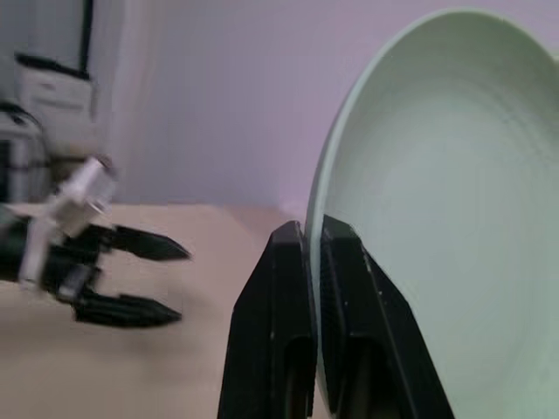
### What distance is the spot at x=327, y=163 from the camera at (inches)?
About 3.2 inches

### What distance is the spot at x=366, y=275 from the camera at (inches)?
About 2.7 inches

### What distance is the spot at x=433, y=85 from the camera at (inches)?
About 4.9 inches

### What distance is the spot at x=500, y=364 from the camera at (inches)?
About 5.5 inches

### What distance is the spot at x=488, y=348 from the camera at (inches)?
About 5.5 inches

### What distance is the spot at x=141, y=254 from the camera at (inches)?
About 12.4 inches

